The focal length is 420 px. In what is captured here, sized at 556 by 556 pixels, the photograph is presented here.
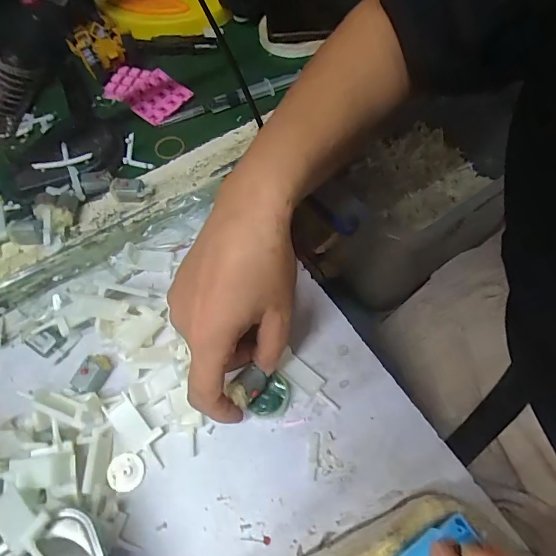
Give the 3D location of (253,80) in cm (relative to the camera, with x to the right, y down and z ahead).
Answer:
(-2.7, -21.5, 45.7)

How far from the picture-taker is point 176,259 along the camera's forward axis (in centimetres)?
36.4

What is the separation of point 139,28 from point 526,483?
2.010ft

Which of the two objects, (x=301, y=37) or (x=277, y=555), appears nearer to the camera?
(x=277, y=555)

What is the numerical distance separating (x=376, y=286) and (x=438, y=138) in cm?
41.7

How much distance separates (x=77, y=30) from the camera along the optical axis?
1.653 feet

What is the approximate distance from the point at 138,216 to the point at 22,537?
24.5 cm

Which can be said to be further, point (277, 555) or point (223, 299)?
point (277, 555)

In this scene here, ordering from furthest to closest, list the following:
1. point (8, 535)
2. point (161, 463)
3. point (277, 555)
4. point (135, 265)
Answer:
point (135, 265) > point (161, 463) > point (277, 555) > point (8, 535)

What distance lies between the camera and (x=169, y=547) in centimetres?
26.7

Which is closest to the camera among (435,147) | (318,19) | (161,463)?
(161,463)

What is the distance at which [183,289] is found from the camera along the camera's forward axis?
254 millimetres

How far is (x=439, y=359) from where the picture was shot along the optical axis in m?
0.38

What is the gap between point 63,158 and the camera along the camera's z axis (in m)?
0.40

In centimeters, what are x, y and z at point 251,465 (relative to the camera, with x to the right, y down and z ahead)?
(-1.8, 12.9, 28.8)

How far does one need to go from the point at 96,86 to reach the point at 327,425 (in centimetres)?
44.6

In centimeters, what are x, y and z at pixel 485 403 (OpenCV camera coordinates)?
(16.8, 10.2, 34.0)

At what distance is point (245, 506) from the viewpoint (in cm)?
27.7

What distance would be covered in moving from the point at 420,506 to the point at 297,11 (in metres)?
0.57

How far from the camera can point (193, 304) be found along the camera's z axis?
0.24m

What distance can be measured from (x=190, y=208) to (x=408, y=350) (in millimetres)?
246

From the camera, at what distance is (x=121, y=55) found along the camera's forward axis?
474mm

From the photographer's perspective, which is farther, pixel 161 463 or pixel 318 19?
pixel 318 19
